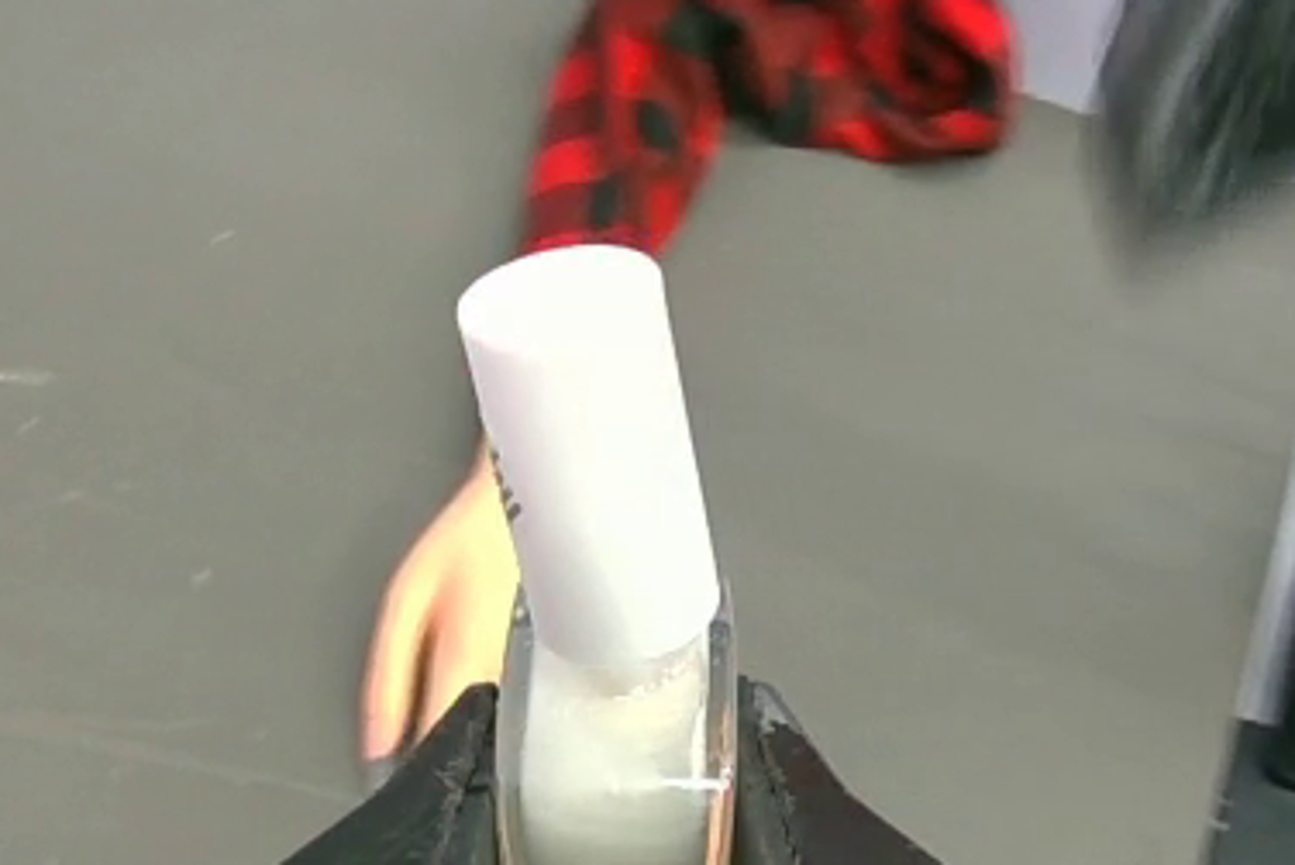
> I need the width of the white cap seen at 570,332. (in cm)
The white cap seen at 570,332 measures 1.5 cm across.
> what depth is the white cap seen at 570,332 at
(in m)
The distance between the lens and the white cap seen at 570,332 is 0.094 m.
